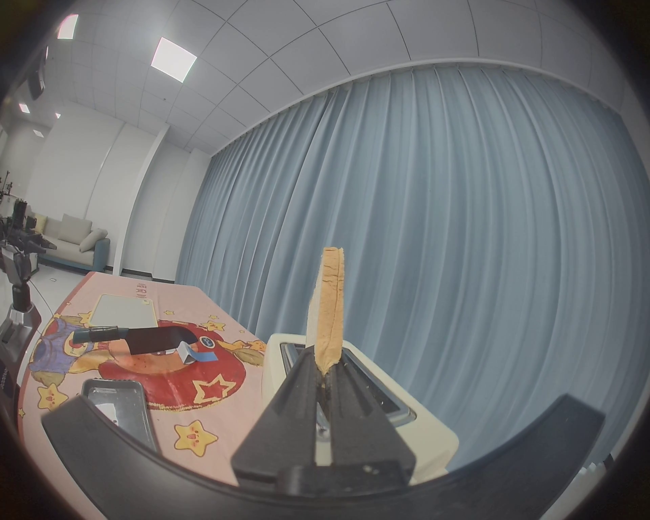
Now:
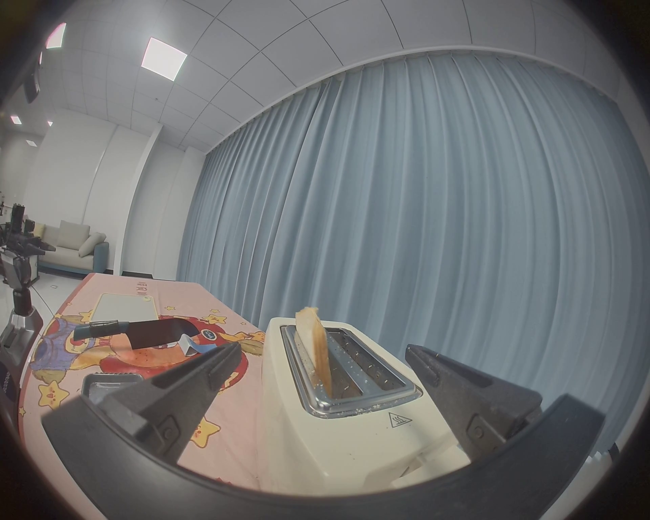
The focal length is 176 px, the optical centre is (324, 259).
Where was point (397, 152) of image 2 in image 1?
[401, 164]
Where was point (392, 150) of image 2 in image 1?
[396, 162]
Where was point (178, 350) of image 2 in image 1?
[177, 357]
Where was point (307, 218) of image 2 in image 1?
[309, 226]
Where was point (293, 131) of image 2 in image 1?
[298, 138]
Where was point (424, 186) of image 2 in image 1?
[426, 199]
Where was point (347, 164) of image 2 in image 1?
[351, 174]
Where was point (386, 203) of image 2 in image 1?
[388, 215]
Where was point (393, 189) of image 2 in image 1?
[396, 201]
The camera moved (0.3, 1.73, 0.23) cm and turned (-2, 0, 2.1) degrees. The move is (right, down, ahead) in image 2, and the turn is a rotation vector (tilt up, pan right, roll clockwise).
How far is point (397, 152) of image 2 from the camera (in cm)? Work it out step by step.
Match in image 1: (401, 164)
Lens distortion: too large to triangulate
Depth by eye ≈ 87.3 cm
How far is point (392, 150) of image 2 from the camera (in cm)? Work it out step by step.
Match in image 1: (396, 162)
Lens distortion: too large to triangulate
Depth by eye ≈ 89.2 cm
